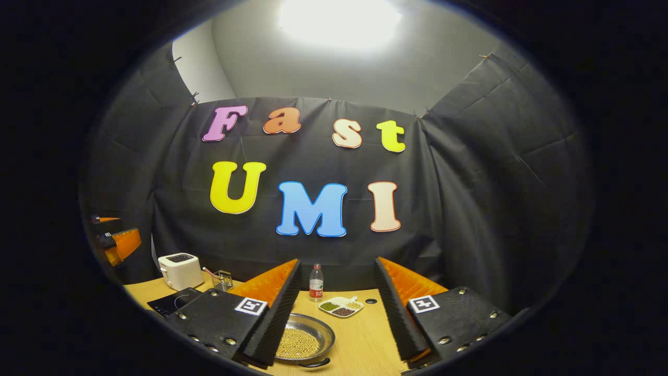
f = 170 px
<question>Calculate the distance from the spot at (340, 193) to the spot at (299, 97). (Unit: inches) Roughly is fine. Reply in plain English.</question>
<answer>About 33in, straight-line.</answer>
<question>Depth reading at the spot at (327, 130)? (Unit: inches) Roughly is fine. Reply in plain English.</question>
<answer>Depth: 38in.</answer>
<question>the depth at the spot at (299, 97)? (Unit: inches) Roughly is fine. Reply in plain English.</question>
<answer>About 40in from the camera.</answer>
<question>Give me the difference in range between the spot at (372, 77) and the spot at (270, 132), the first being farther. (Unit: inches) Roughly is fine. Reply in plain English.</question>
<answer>It's 32in deeper.</answer>
